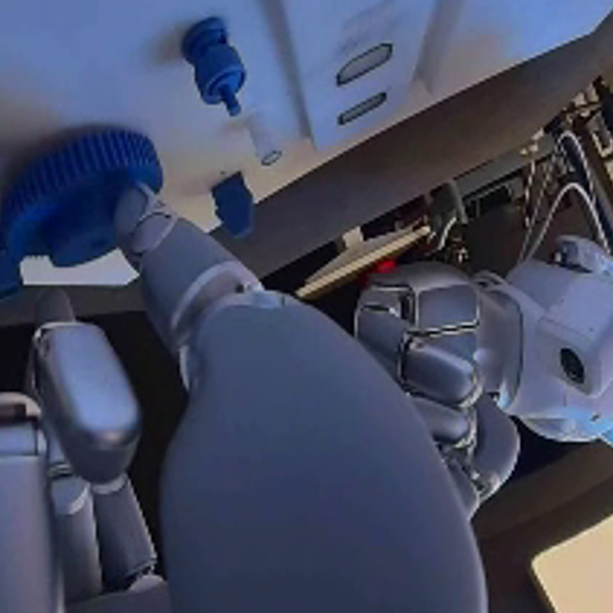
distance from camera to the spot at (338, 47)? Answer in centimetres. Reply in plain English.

The camera sees the spot at (338, 47) at a depth of 12.5 cm.

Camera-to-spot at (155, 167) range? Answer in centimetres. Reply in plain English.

The spot at (155, 167) lies at roughly 12.2 cm from the camera.

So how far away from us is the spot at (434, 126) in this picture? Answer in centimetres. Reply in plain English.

The camera is separated from the spot at (434, 126) by 29.8 cm.

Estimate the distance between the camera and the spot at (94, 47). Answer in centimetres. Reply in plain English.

In camera coordinates, the spot at (94, 47) has a depth of 7.9 cm.

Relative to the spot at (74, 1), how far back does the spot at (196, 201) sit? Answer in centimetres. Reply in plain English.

How much farther the spot at (196, 201) is than the spot at (74, 1) from the camera: 14.0 cm.

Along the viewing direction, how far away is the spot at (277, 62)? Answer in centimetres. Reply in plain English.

The spot at (277, 62) is at a depth of 12.8 cm.

